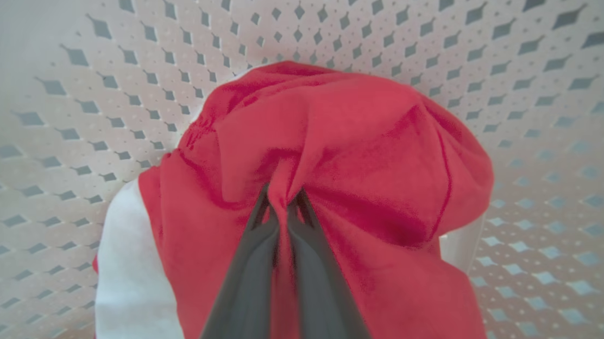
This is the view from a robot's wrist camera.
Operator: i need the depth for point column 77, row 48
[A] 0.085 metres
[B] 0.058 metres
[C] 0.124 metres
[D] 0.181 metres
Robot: A
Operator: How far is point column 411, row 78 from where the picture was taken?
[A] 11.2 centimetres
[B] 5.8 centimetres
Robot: A
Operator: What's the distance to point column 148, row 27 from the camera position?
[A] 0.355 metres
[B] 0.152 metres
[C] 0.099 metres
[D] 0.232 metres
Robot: C
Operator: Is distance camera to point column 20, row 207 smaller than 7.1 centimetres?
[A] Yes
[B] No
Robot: B
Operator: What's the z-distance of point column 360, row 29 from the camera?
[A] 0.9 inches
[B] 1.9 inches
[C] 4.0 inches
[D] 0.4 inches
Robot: C
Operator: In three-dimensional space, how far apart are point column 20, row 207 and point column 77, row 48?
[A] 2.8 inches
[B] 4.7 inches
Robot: A
